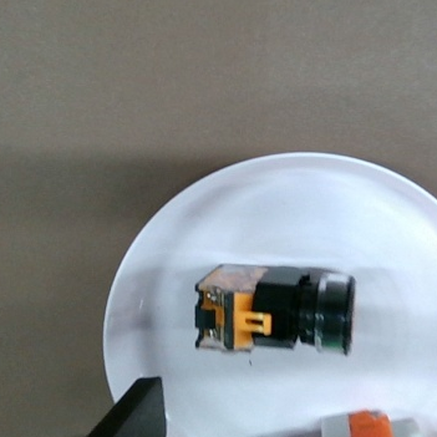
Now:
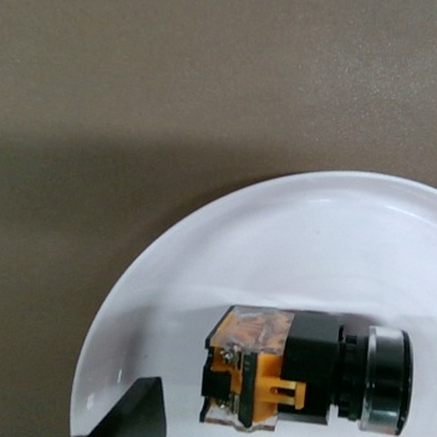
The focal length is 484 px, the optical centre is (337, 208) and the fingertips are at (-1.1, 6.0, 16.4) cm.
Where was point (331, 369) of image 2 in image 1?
[290, 305]
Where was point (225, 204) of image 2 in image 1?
[208, 184]
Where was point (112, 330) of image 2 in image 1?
[130, 286]
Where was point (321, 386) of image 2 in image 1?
[283, 317]
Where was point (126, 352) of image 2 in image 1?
[142, 304]
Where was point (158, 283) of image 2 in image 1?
[162, 249]
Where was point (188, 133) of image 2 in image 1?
[178, 132]
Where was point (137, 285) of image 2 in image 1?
[145, 252]
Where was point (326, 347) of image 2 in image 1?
[287, 289]
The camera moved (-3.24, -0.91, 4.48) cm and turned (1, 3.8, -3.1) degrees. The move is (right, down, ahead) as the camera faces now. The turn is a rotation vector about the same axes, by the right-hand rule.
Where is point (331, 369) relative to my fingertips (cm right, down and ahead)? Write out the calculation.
Match in image 1: (290, 305)
Lens distortion: small
Without the rotation = (290, 305) rotated by (-1, -3.8, 3.1) degrees = (252, 311)
Disparity in x = 252 - 331 = -79 px
Pixels from centre = 252 - 337 = -85 px
Depth = (focal length * move right - pixels from centre * move ahead) / disparity = (484 * (-3.24) - (-85) * 4.48) / (-79) = (-1568.16 - (-380.8)) / (-79) = -1187.36 / (-79) = 15.0 cm
Right of the camera = (x - centre x) * depth / focal length = (331 - 337) * 15.0 / 484 = -0.2 cm
Down from the camera = (y - centre y) * depth / focal length = (369 - 208) * 15.0 / 484 = 5.0 cm
Offset = (right, down, depth) - fingertips = (-0.2, 5.0, 15.0) - (-1.1, 6.0, 16.4) = (0.9, -1.0, -1.4) cm
If I closed now, would that point be between the fingertips? maybe
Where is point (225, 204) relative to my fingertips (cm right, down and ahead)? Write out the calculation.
Match in image 1: (208, 184)
Lens distortion: small
Without the rotation = (208, 184) rotated by (-1, -3.8, 3.1) degrees = (174, 184)
Disparity in x = 174 - 225 = -51 px
Pixels from centre = 174 - 337 = -163 px
Depth = (focal length * move right - pixels from centre * move ahead) / disparity = (484 * (-3.24) - (-163) * 4.48) / (-51) = (-1568.16 - (-730.24)) / (-51) = -837.92 / (-51) = 16.4 cm
Right of the camera = (x - centre x) * depth / focal length = (225 - 337) * 16.4 / 484 = -3.8 cm
Down from the camera = (y - centre y) * depth / focal length = (204 - 208) * 16.4 / 484 = -0.1 cm
Offset = (right, down, depth) - fingertips = (-3.8, -0.1, 16.4) - (-1.1, 6.0, 16.4) = (-2.7, -6.1, 0.0) cm
If I closed now, would that point be between the fingertips? no
